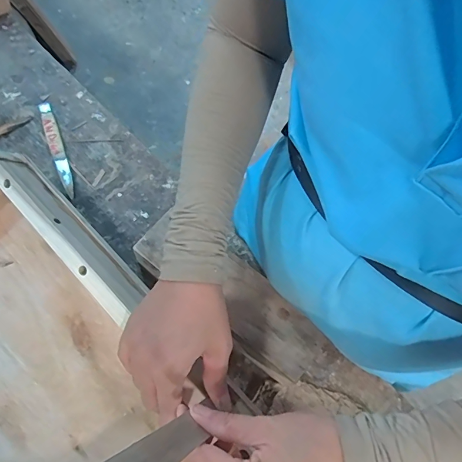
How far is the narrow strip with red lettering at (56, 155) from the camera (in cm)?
51.5
